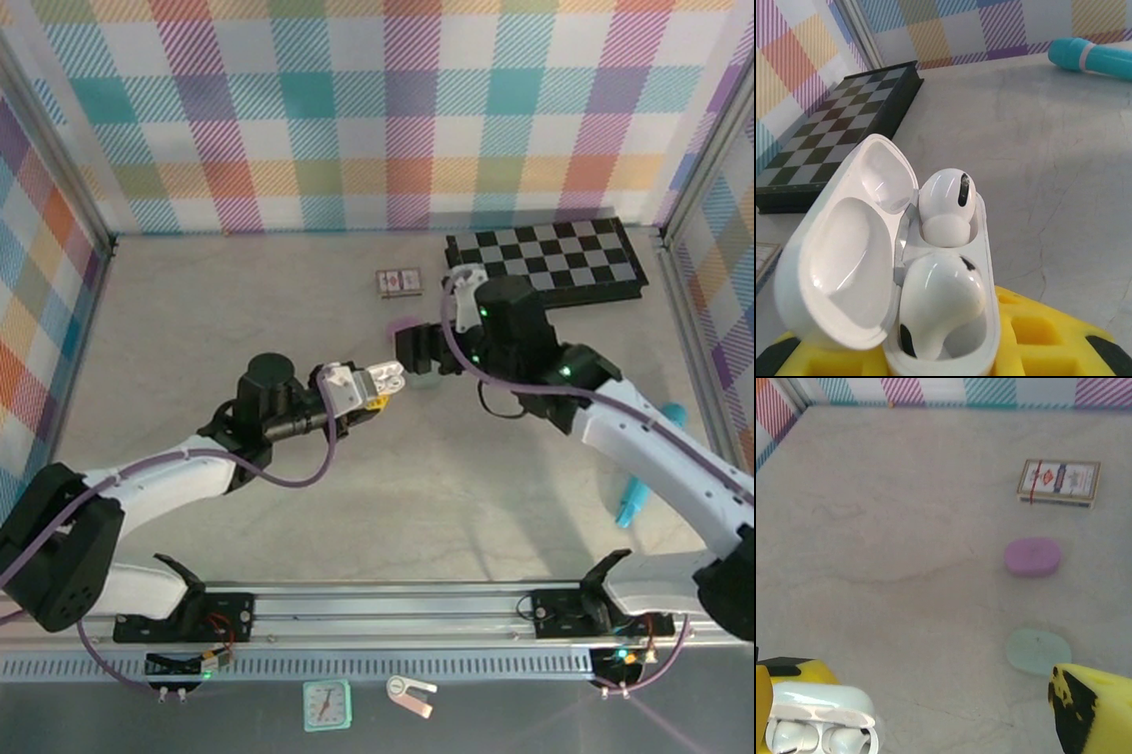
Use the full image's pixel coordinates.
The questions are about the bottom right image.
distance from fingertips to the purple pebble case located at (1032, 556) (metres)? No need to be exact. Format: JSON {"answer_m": 0.29}
